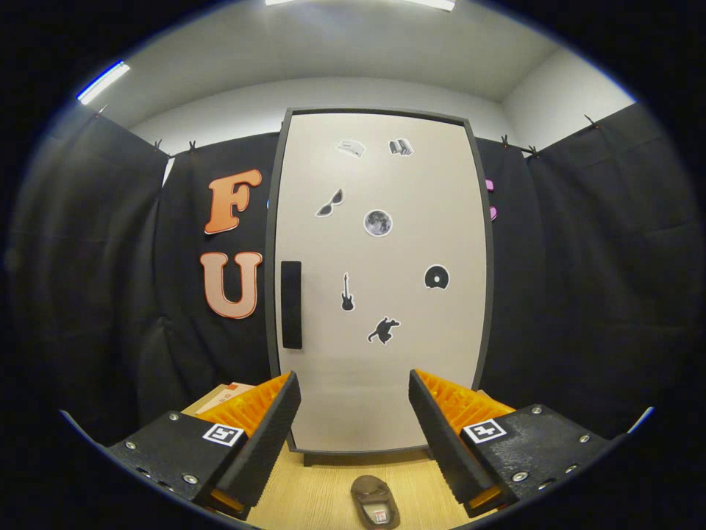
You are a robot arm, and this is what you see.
Question: Say which is nearer to the lens: the spot at (210,300) or the shoe cabinet at (382,294).
(1) the shoe cabinet at (382,294)
(2) the spot at (210,300)
Answer: (1) the shoe cabinet at (382,294)

Question: How far into the scene is the spot at (299,200), counting from the camera?
(1) 36.3 cm
(2) 17.3 cm
(3) 76.0 cm
Answer: (1) 36.3 cm

Question: Of the spot at (247,174) and the spot at (389,158), which is a longer way from the camera?
(1) the spot at (389,158)
(2) the spot at (247,174)
Answer: (2) the spot at (247,174)

Question: How far away from the viewer does the spot at (480,185) sit?
(1) 69.8 cm
(2) 35.9 cm
Answer: (2) 35.9 cm

Question: Estimate the distance that separates the spot at (210,300) and the shoe cabinet at (382,294).
(1) 133.8 cm
(2) 84.6 cm
(3) 33.7 cm
(4) 53.4 cm
Answer: (2) 84.6 cm

Question: Given 20 cm, is the spot at (441,271) nearer the camera than that?
(1) Yes
(2) No
Answer: (2) No

Question: Find the depth of the spot at (437,267).
(1) 35.8 cm
(2) 16.9 cm
Answer: (1) 35.8 cm

